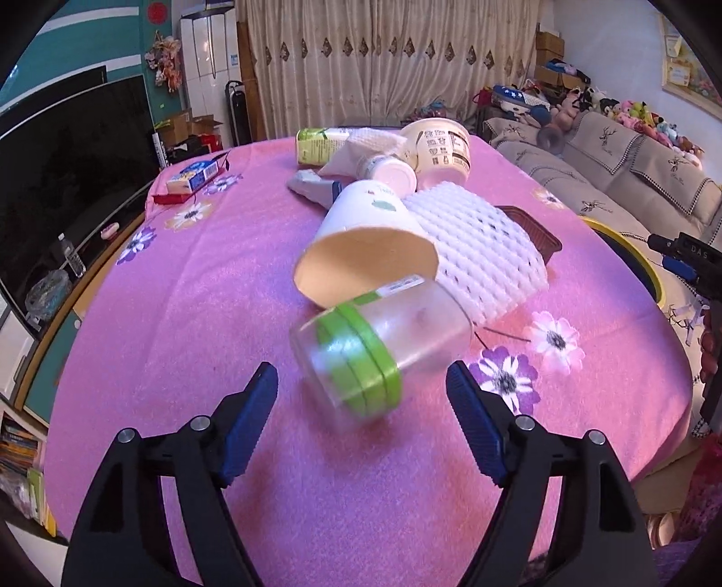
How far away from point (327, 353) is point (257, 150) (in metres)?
0.439

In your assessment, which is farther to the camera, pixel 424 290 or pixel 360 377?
pixel 424 290

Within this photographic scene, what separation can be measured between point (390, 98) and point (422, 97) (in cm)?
33.3

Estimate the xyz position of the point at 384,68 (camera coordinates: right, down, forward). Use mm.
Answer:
(256, -2244, 2032)

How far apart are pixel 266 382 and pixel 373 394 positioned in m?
0.041

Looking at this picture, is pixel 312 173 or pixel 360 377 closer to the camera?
pixel 360 377

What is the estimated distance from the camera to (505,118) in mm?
1678

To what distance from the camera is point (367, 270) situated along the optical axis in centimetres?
15.0

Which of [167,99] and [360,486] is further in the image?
[167,99]

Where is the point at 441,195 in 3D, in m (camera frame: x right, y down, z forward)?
(0.068, -0.083, 0.209)

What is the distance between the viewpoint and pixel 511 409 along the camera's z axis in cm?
12.6

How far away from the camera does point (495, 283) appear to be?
15.2cm

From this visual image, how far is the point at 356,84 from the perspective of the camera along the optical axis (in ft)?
7.178

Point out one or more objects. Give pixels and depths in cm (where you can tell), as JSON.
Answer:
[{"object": "green screw lid", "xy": [379, 348], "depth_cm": 10.3}, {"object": "white foam fruit net", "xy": [483, 258]}, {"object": "toppled white paper cup", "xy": [366, 244], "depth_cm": 14.1}, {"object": "pink flowered tablecloth", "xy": [181, 316], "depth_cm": 17.4}]

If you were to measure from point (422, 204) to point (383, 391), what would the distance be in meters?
0.157

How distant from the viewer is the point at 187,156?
154.0cm

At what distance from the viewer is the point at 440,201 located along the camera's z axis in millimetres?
203

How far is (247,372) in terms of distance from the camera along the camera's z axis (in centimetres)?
14.5
